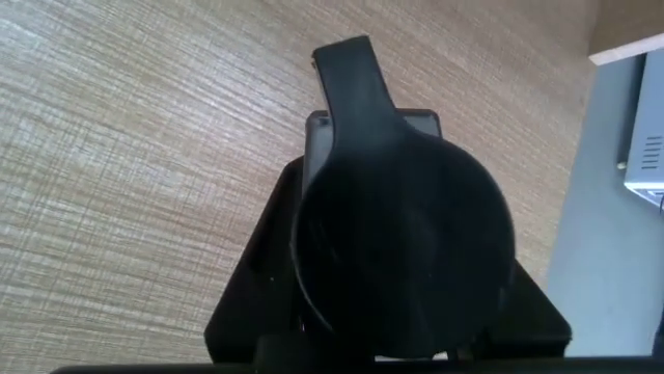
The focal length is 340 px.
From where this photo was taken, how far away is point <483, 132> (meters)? About 0.220 meters
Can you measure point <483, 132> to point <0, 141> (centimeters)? About 24.1 centimeters
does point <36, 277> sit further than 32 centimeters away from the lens No
